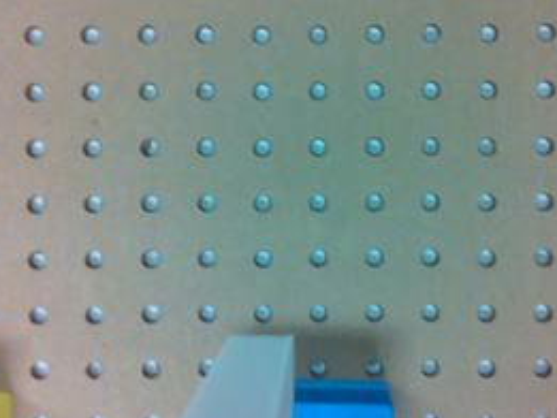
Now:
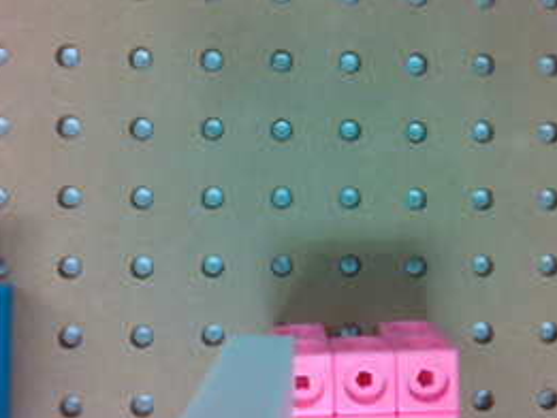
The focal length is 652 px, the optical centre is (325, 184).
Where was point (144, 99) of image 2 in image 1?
[489, 235]
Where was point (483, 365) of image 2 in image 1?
out of view
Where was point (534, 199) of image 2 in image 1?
out of view
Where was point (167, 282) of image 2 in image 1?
[508, 382]
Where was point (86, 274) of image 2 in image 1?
[444, 375]
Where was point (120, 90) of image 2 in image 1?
[470, 229]
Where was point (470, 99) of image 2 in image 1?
out of view
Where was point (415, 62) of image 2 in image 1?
out of view
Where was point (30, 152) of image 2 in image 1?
[401, 278]
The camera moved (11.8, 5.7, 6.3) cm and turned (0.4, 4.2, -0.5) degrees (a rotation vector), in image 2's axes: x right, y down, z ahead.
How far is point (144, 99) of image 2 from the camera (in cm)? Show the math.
Same point in image 1: (489, 235)
Lens distortion: small
Corrected for the turn = (489, 235) rotated by (-0.4, -4.2, 0.5) degrees = (439, 240)
Shift in x = 439 − 144 = 295 px
Pixels from centre = 439 − 325 = 114 px
Depth = (focal length × move right − pixels from centre × move ahead) / shift = (652 × 11.8 − 114 × 6.3) / 295 = (7693.6 − 718.2) / 295 = 6975.4 / 295 = 23.6 cm
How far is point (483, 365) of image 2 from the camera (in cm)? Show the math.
Same point in image 1: out of view, so can't triangulate
Estimated depth ≈ 24.9 cm
